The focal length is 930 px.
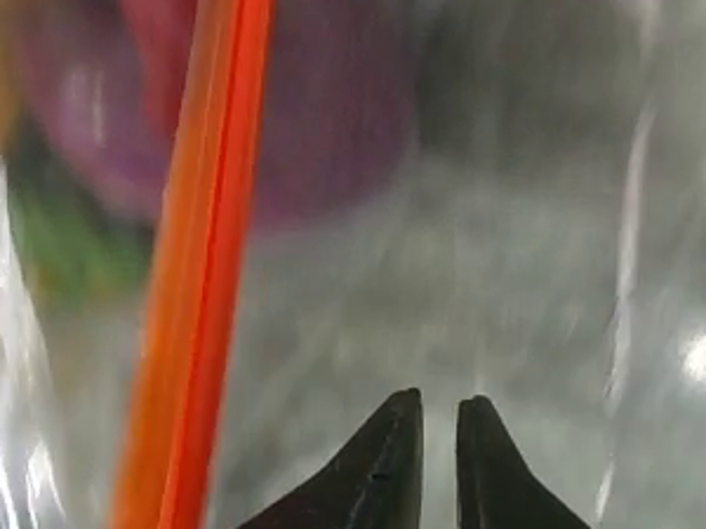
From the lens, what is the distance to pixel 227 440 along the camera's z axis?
295 mm

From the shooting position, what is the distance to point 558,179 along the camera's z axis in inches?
7.33

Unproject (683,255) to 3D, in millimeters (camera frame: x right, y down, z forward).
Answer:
(62, -2, 168)

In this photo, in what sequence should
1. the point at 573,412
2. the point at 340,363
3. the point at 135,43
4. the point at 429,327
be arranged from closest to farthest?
the point at 135,43
the point at 573,412
the point at 429,327
the point at 340,363

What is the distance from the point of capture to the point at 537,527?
0.088m

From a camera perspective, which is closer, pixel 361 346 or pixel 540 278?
pixel 540 278

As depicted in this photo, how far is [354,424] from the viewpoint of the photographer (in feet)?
0.418

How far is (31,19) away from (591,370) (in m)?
0.124

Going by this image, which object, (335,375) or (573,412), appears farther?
(335,375)

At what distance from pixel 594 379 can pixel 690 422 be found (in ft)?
0.074

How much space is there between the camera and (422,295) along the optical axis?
0.221 m

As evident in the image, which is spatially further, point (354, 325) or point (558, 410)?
point (354, 325)

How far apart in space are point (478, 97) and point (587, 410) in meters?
0.070

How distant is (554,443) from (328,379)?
0.243 feet

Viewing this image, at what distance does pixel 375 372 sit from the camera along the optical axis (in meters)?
0.237

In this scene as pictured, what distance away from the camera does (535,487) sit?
0.327ft

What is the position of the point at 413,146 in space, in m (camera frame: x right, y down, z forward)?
(0.014, -0.027, 0.214)

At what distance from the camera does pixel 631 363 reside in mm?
180

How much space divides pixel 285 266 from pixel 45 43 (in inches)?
4.03

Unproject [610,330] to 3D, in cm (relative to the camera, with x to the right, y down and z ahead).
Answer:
(5.2, 1.3, 18.3)

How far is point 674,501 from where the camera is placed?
0.178 m

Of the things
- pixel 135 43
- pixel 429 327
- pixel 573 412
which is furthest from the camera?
pixel 429 327

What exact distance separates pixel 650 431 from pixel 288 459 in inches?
4.88
